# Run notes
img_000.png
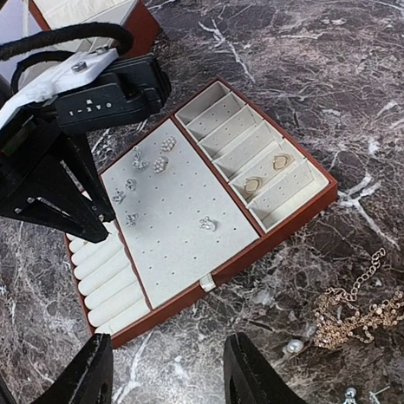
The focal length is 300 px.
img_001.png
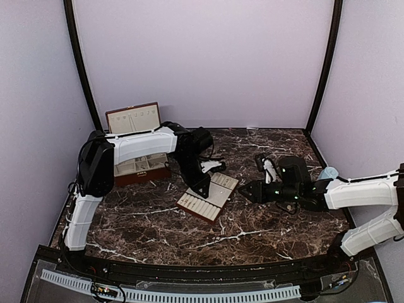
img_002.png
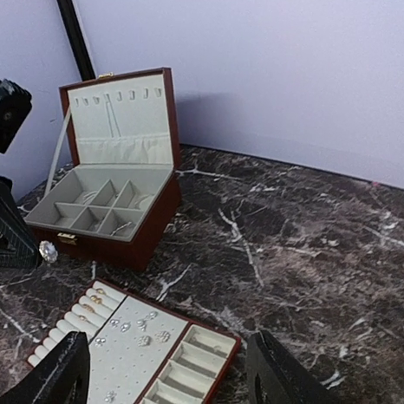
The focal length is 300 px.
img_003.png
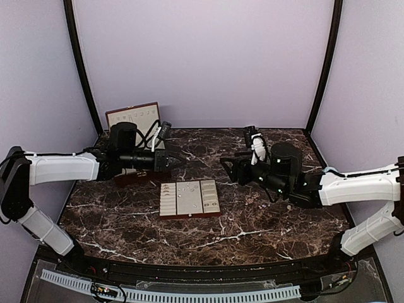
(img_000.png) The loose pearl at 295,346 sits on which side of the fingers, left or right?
Right.
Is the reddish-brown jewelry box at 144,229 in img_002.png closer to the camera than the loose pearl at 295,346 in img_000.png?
No.
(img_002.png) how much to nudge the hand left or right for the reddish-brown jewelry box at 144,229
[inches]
1.3 in left.
